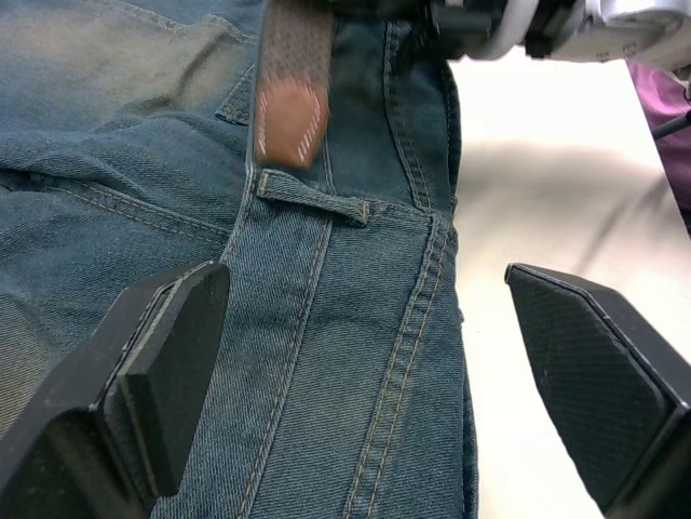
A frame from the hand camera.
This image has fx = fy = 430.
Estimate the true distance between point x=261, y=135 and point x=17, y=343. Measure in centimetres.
12.2
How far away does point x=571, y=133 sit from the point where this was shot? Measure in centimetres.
32.9
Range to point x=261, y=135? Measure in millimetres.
184
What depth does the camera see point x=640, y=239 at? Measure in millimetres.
275
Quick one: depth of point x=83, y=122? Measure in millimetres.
216
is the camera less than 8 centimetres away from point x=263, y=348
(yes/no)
no
